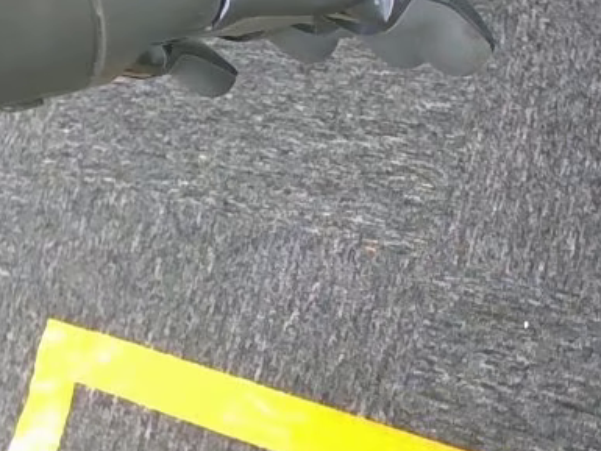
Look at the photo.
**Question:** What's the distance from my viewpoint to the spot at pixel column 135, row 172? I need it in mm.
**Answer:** 777 millimetres

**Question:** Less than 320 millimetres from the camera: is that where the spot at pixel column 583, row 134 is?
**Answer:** no

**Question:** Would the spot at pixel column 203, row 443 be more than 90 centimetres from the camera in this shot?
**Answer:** no

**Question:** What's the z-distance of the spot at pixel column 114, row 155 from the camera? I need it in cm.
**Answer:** 79.0 centimetres

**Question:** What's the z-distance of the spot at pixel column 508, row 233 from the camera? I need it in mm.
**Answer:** 637 millimetres

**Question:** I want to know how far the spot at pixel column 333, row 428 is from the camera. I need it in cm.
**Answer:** 65.2 centimetres

